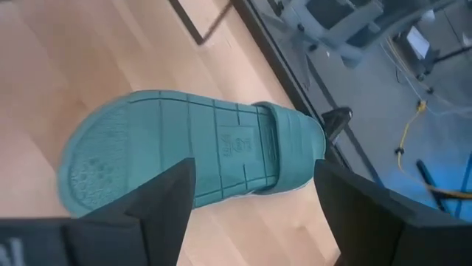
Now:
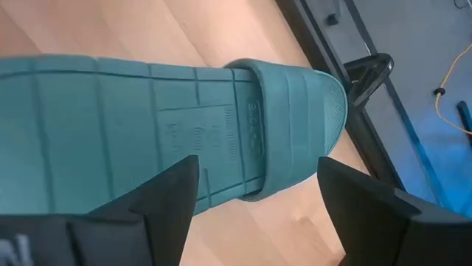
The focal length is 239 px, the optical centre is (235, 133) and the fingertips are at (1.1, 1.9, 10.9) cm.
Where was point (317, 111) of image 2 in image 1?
[306, 138]
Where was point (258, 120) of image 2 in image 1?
[272, 138]
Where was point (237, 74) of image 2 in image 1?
[259, 109]
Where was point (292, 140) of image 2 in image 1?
[293, 154]
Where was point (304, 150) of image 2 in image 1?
[301, 161]
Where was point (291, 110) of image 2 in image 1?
[292, 135]
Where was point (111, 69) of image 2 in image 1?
[195, 100]
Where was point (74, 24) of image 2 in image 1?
[151, 72]
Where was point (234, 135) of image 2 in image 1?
[259, 145]
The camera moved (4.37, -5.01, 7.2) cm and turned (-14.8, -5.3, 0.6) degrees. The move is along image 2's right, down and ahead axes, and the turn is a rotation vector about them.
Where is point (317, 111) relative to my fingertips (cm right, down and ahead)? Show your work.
In image 1: (306, 138)
Lens distortion: small
Without the rotation = (306, 138) rotated by (14.8, 5.3, -0.6) degrees = (333, 73)
Shift in y = 73 - 111 = -38 px
Pixels from centre = 73 - 133 = -60 px
Depth = (focal length * move down - pixels from centre * move ahead) / shift = (239 * (-5.01) - (-60) * 7.2) / (-38) = (-1197.39 - (-432)) / (-38) = -765.39 / (-38) = 20.1 cm
Right of the camera = (x - centre x) * depth / focal length = (317 - 235) * 20.1 / 239 = 6.9 cm
Down from the camera = (y - centre y) * depth / focal length = (111 - 133) * 20.1 / 239 = -1.9 cm
Offset = (right, down, depth) - fingertips = (6.9, -1.9, 20.1) - (1.1, 1.9, 10.9) = (5.8, -3.8, 9.2) cm
If I closed now, would that point be between the fingertips? no
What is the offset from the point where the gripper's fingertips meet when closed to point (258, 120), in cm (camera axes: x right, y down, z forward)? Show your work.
In image 1: (272, 138)
Lens distortion: small
Without the rotation = (272, 138) rotated by (14.8, 5.3, -0.6) degrees = (296, 74)
Shift in y = 74 - 120 = -46 px
Pixels from centre = 74 - 133 = -59 px
Depth = (focal length * move down - pixels from centre * move ahead) / shift = (239 * (-5.01) - (-59) * 7.2) / (-46) = (-1197.39 - (-424.8)) / (-46) = -772.59 / (-46) = 16.8 cm
Right of the camera = (x - centre x) * depth / focal length = (258 - 235) * 16.8 / 239 = 1.6 cm
Down from the camera = (y - centre y) * depth / focal length = (120 - 133) * 16.8 / 239 = -0.9 cm
Offset = (right, down, depth) - fingertips = (1.6, -0.9, 16.8) - (1.1, 1.9, 10.9) = (0.5, -2.8, 5.9) cm
If I closed now, would that point be between the fingertips? no
